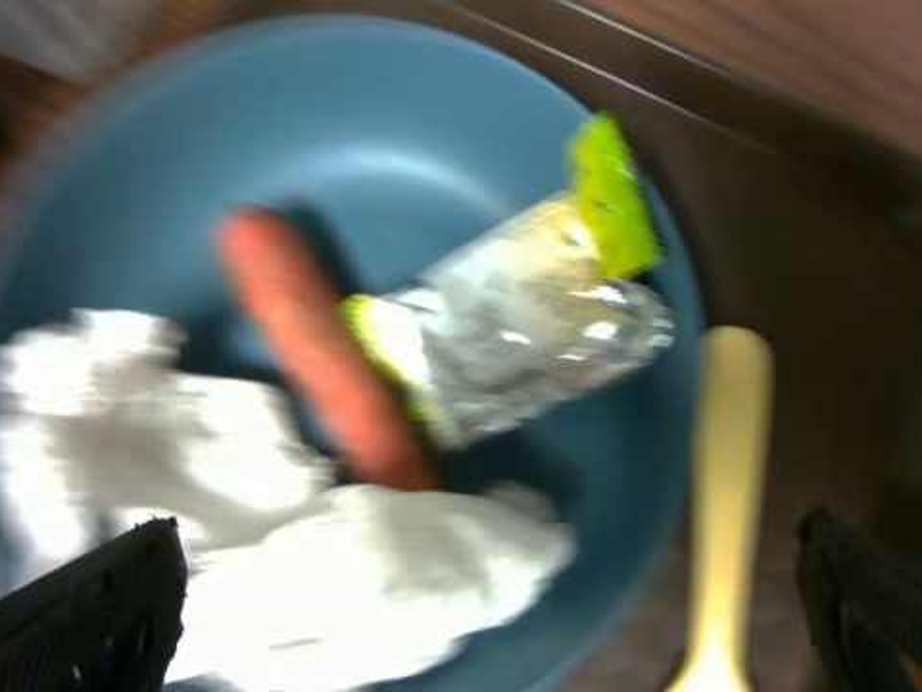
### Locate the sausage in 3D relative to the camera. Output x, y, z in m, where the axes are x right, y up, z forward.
(-0.059, 0.016, 0.192)

